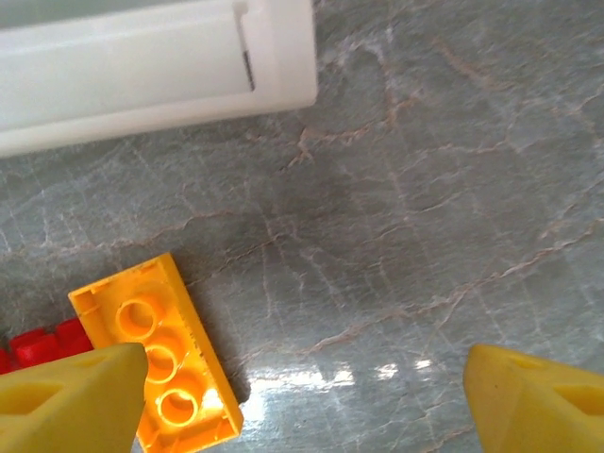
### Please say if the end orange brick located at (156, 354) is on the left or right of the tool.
From what I can see, left.

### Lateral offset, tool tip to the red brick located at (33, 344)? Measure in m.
Roughly 0.091m left.

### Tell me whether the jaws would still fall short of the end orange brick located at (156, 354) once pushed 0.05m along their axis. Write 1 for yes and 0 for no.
0

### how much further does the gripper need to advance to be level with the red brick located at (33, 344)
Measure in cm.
Roughly 2.3cm.

